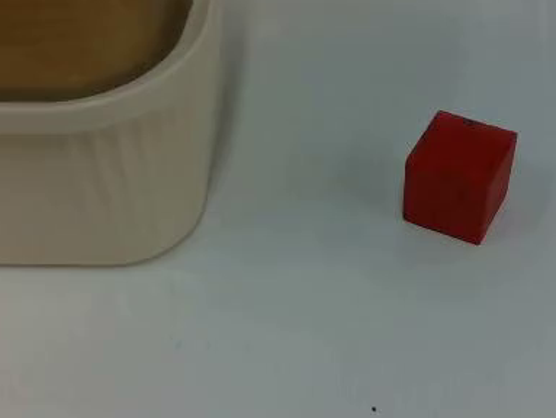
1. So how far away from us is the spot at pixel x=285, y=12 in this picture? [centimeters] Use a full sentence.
Relative to the camera, the spot at pixel x=285, y=12 sits at a depth of 69.0 centimeters.
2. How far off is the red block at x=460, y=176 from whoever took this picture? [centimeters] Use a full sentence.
The red block at x=460, y=176 is at a depth of 48.7 centimeters.
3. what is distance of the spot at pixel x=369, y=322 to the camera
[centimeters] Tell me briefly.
The depth of the spot at pixel x=369, y=322 is 48.0 centimeters.
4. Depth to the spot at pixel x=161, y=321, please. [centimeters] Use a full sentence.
The camera depth at the spot at pixel x=161, y=321 is 48.9 centimeters.
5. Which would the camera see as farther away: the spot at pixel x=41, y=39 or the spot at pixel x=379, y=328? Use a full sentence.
Of the pair the spot at pixel x=41, y=39 and the spot at pixel x=379, y=328, the one farther out is the spot at pixel x=379, y=328.
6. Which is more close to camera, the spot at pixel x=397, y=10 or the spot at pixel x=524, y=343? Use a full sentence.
Comparing the spot at pixel x=397, y=10 with the spot at pixel x=524, y=343, the nearer to the camera is the spot at pixel x=524, y=343.
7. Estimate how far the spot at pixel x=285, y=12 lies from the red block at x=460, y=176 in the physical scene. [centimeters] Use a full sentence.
The 3D distance between the red block at x=460, y=176 and the spot at pixel x=285, y=12 comes to 26.0 centimeters.
